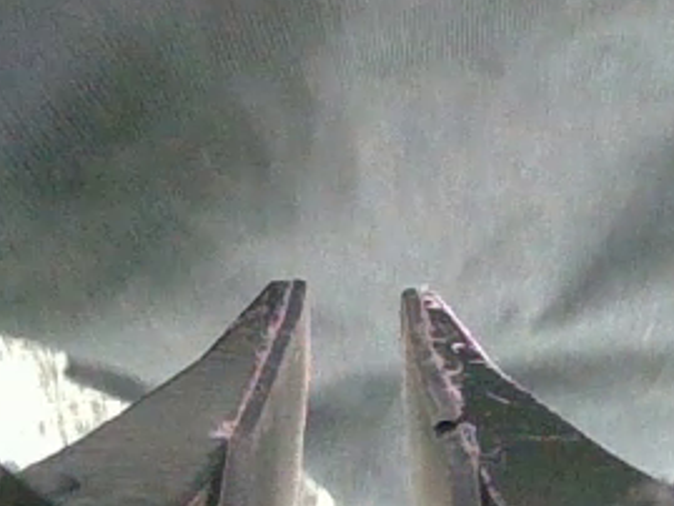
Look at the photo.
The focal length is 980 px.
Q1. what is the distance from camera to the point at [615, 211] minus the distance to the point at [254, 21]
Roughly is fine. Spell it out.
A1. Fifty millimetres

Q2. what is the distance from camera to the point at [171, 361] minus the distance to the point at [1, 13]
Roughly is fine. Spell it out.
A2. Fifty-three millimetres

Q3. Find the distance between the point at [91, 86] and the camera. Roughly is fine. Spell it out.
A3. One hundred fifty-four millimetres

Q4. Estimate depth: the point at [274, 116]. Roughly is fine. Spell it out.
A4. One hundred sixty-two millimetres

